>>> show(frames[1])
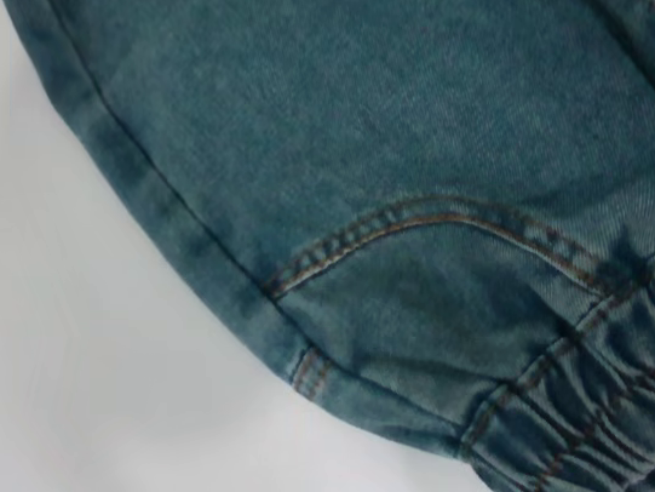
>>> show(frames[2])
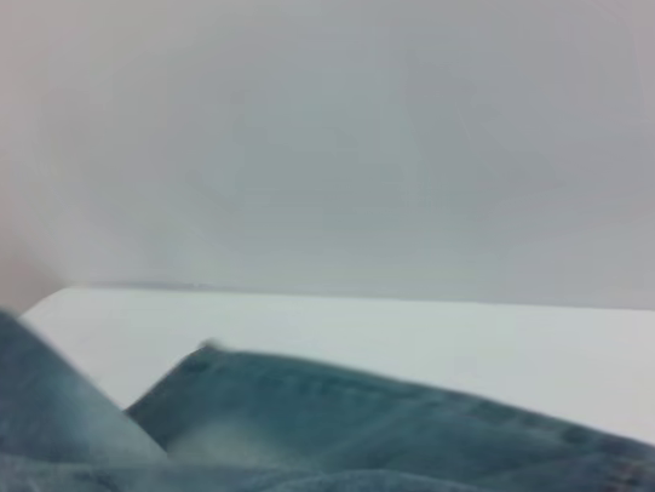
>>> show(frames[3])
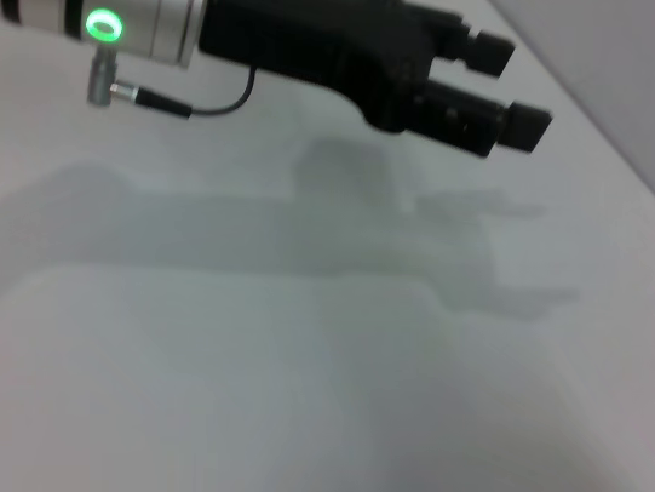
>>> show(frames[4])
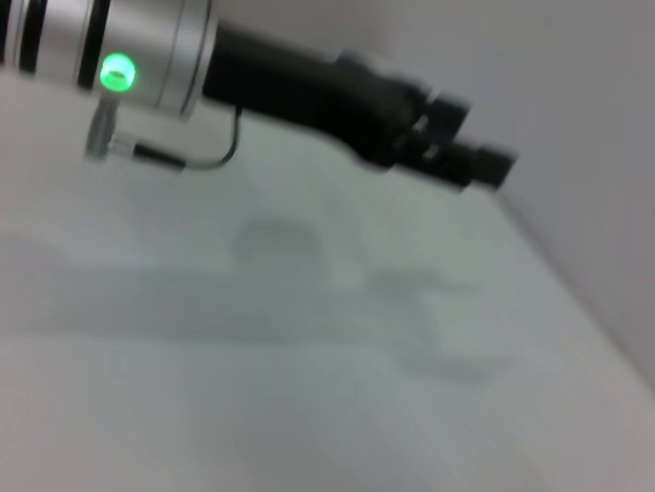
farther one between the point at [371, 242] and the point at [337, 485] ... The point at [371, 242]
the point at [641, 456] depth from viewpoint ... 430 mm
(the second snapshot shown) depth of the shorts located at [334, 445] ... 430 mm
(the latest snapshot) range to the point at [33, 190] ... 491 mm
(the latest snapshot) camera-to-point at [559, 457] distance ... 417 mm
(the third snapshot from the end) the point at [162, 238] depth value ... 700 mm
